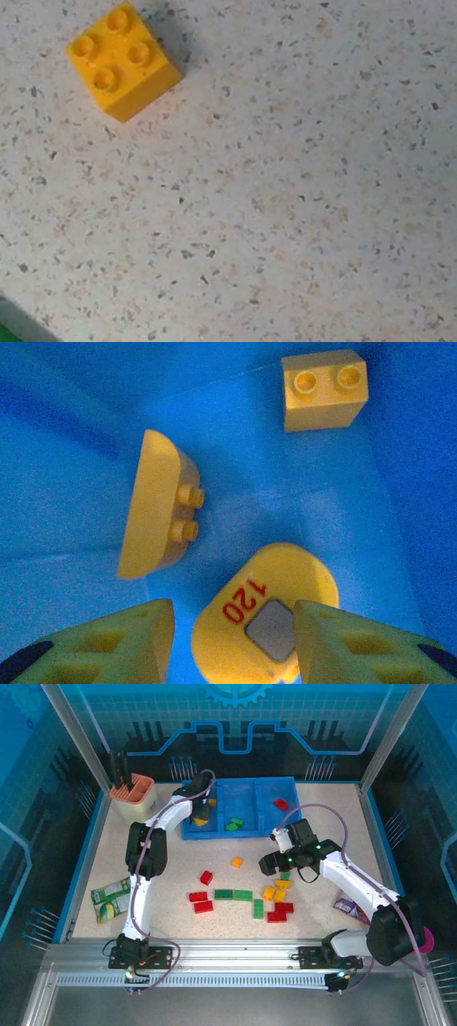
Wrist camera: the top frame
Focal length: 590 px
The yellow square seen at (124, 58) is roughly 1.2 inches across.
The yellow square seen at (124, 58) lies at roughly 8.6 inches from the camera.
